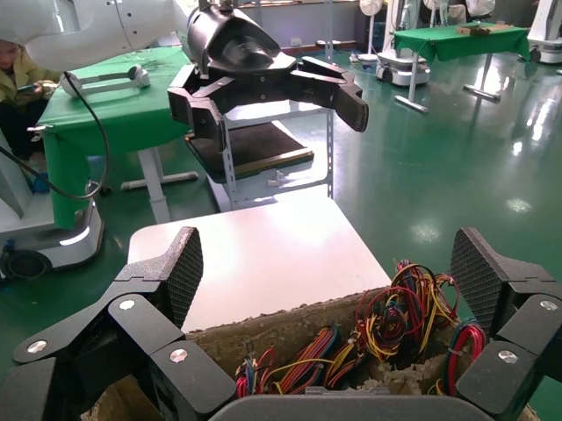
the person at (1, 71) camera distance: 6.2 ft
pixel (250, 223) or pixel (116, 192) in front: pixel (250, 223)
depth gap pixel (479, 139) vs pixel (478, 177): 1.6 ft
measured depth of pixel (1, 164): 5.9 ft
